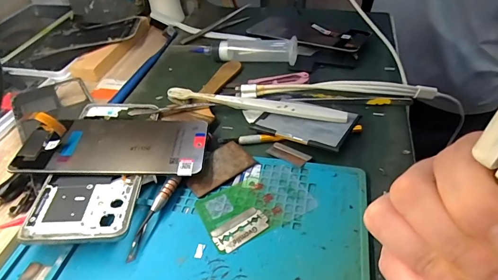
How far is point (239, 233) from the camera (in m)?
0.259
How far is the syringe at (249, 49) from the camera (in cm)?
44.6
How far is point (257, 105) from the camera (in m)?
0.347
